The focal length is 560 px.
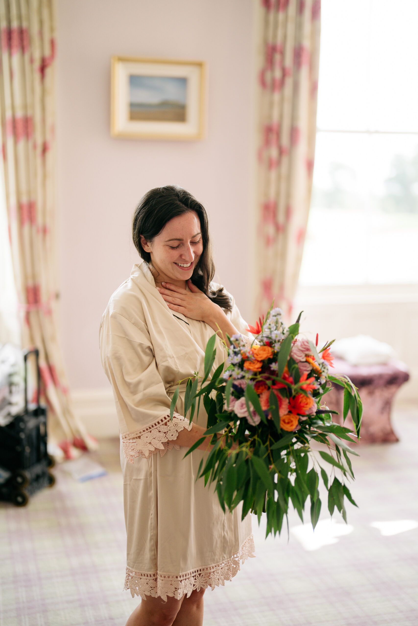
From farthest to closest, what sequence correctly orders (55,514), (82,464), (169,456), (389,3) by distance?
(389,3), (82,464), (55,514), (169,456)

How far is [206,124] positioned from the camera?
385 cm

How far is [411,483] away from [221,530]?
212cm

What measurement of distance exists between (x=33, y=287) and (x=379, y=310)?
2.78m

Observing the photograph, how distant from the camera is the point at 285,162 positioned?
393 cm

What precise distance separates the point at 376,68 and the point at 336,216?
1.20m

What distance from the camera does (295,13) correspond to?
377cm

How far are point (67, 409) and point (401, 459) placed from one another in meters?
2.24

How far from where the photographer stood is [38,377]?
329 centimetres

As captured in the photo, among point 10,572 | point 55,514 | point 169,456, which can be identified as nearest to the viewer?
point 169,456

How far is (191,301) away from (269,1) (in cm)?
293

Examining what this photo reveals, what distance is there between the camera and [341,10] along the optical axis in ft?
14.0

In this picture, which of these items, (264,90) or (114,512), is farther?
(264,90)

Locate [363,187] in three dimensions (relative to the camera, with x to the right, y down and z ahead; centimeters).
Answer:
(130, -106, 471)

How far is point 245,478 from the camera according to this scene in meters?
1.29

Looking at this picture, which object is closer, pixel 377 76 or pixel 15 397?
pixel 15 397

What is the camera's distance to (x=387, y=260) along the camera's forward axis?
487 cm

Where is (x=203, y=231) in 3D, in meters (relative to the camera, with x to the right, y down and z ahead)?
(-0.02, -0.25, 1.72)

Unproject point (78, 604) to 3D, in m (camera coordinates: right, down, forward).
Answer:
(-0.53, 1.18, 2.27)

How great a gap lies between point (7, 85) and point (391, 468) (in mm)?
3353

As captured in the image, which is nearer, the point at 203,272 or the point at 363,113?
the point at 203,272

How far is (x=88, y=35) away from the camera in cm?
359

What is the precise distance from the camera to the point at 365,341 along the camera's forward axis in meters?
4.16
